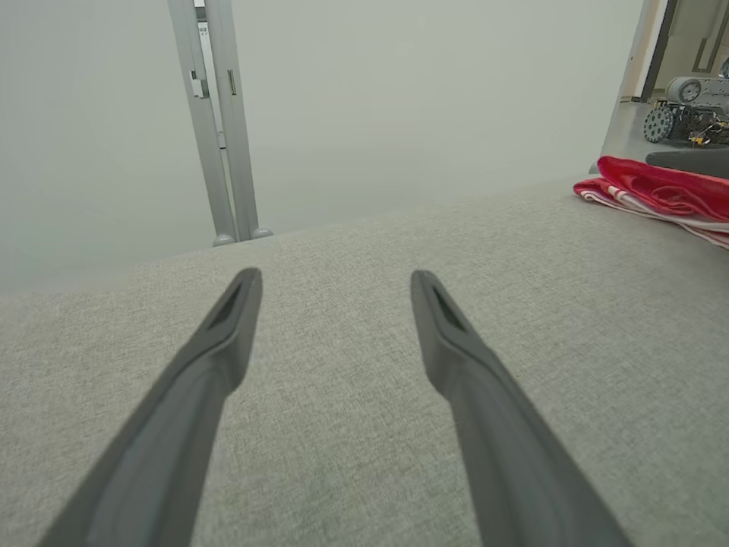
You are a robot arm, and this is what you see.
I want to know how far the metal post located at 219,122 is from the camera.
55.3 centimeters
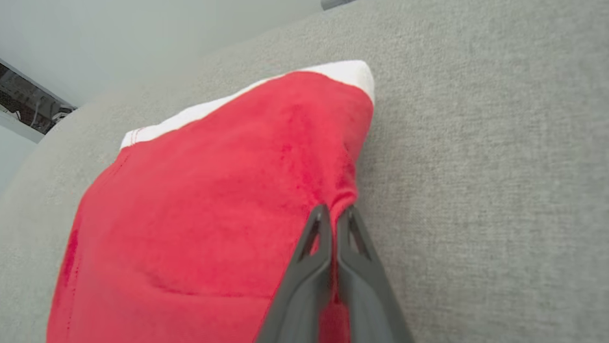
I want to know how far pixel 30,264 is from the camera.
29.0 centimeters
